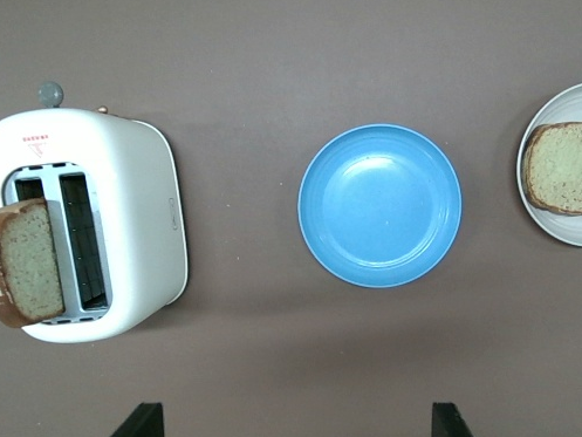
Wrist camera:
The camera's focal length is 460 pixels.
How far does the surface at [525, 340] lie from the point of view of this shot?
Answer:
56.5cm, roughly.
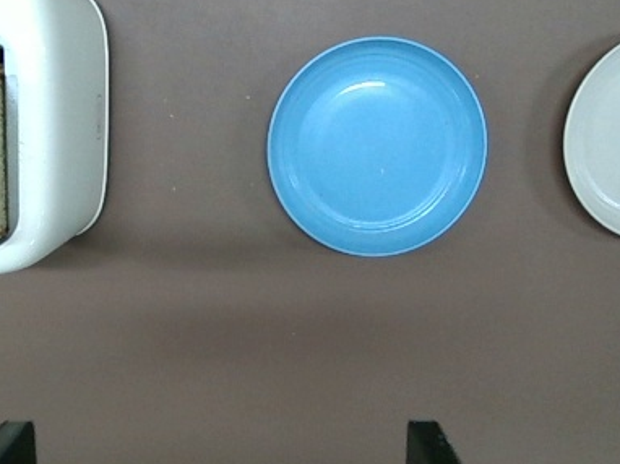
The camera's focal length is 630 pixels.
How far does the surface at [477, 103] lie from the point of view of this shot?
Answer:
56.5cm, roughly.
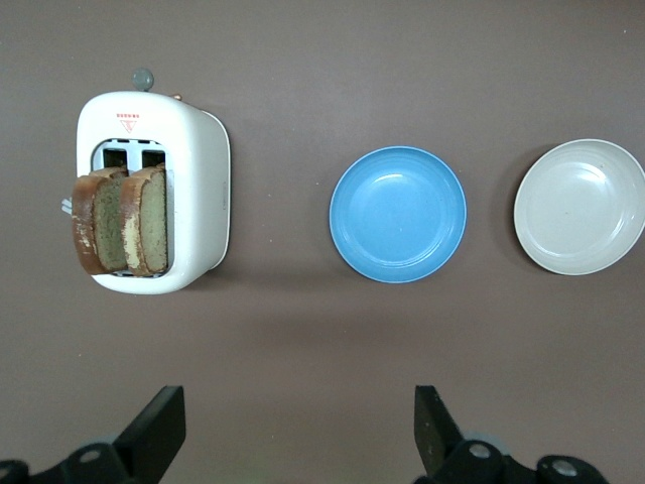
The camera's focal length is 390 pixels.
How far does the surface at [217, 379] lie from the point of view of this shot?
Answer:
63.3cm, roughly.
